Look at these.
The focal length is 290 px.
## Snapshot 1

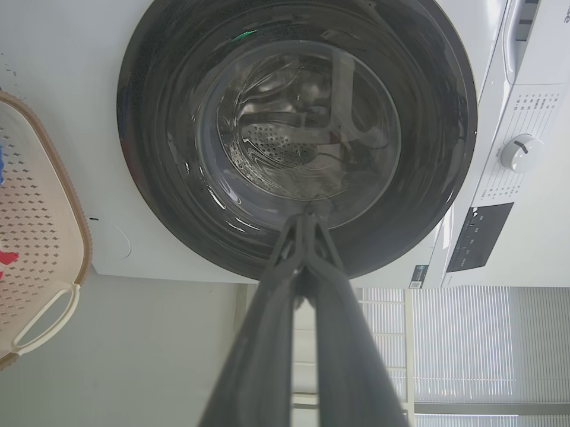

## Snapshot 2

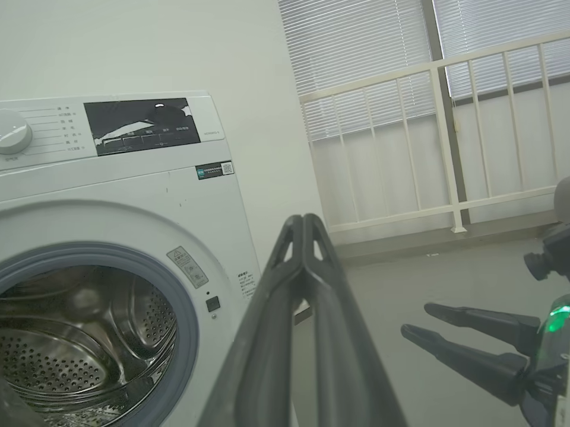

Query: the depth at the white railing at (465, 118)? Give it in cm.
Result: 159.3
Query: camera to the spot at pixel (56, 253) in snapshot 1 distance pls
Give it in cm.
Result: 48.3
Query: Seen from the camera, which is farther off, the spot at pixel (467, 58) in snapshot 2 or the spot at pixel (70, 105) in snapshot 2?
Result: spot at pixel (467, 58) in snapshot 2
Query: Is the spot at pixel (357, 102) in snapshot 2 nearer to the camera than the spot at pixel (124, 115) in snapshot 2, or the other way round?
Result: spot at pixel (124, 115) in snapshot 2
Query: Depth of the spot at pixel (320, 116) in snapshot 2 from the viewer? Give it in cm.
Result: 179.9
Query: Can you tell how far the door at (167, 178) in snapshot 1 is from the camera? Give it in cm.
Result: 46.0
